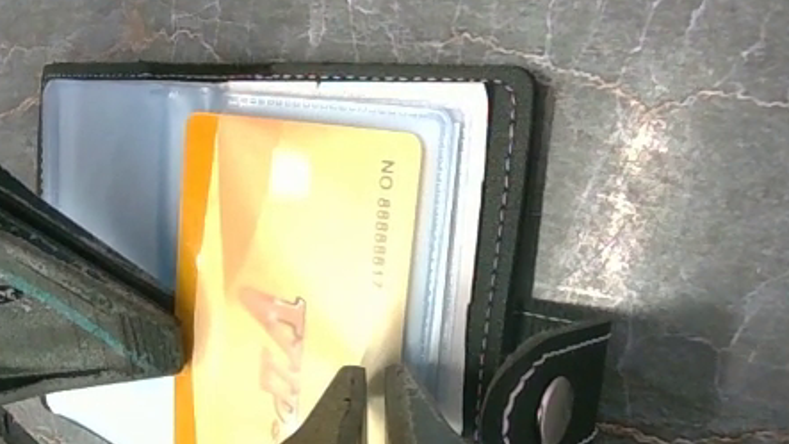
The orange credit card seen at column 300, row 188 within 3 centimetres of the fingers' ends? no
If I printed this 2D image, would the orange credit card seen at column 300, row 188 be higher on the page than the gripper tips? yes
